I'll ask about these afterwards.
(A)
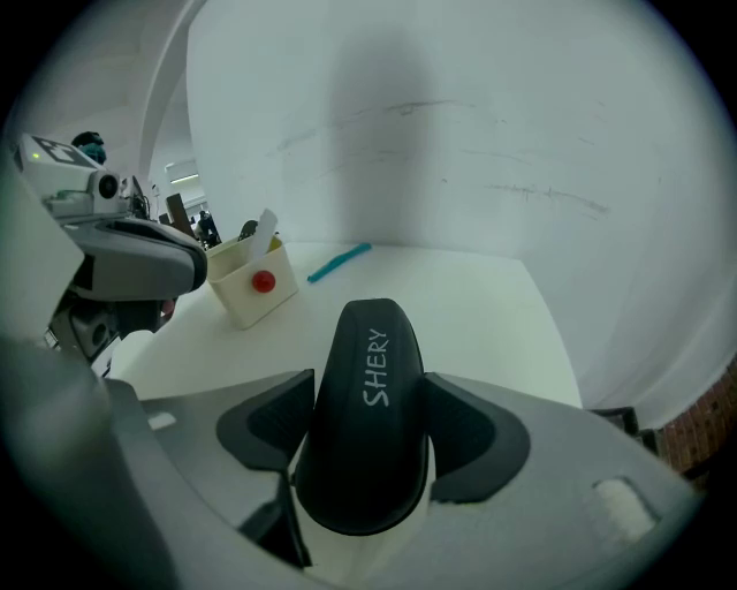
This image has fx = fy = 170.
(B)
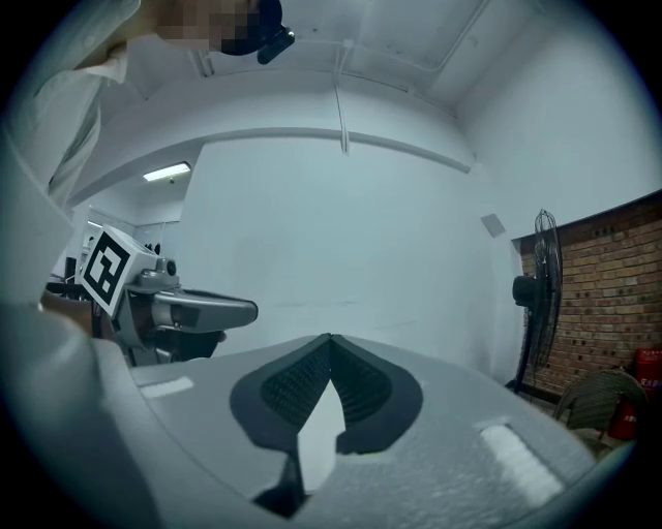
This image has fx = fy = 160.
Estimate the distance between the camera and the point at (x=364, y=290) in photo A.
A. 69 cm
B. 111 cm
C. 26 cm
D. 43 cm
C
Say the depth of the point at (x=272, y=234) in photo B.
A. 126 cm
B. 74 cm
B
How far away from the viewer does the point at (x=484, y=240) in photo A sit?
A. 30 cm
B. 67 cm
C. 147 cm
A
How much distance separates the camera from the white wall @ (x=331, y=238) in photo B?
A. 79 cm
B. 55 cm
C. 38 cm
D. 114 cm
A
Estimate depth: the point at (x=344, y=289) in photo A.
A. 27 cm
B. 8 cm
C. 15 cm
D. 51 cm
A
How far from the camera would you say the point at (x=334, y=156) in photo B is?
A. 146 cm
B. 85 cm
B
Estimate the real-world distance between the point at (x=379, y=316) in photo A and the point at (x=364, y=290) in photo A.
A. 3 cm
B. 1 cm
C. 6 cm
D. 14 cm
D
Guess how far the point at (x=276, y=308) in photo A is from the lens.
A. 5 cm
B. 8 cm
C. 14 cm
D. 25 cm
D
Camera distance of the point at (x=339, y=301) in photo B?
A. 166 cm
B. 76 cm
B
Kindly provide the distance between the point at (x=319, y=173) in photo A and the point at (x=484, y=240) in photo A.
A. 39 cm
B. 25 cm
A
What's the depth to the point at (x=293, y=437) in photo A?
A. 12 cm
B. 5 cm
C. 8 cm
C
